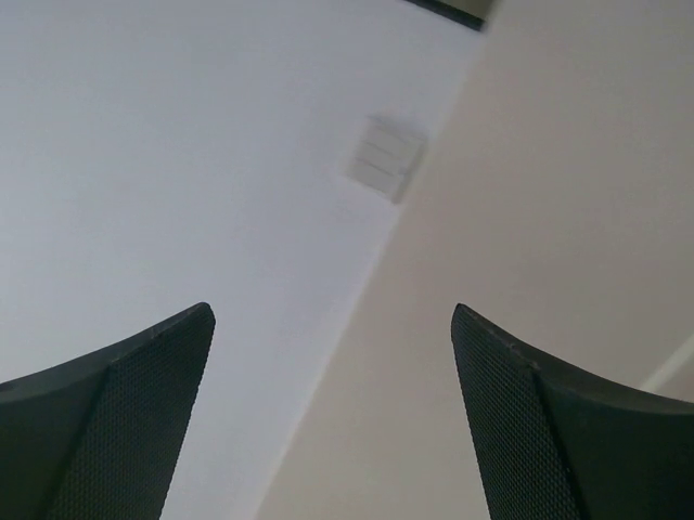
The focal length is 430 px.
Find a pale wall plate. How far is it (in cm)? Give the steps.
Location: (382, 159)
Edge pixels: (372, 189), (401, 122)
Span in the image = √((401 - 372)² + (189 - 122)²) = 73 px
Real span ≈ 8.9 cm
Depth = focal length · real span / span in the image = 430 · 8.9 / 73 = 52.4 cm
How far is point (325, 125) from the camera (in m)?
0.53
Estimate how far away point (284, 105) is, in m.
0.53
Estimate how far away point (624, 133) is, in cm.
47.5
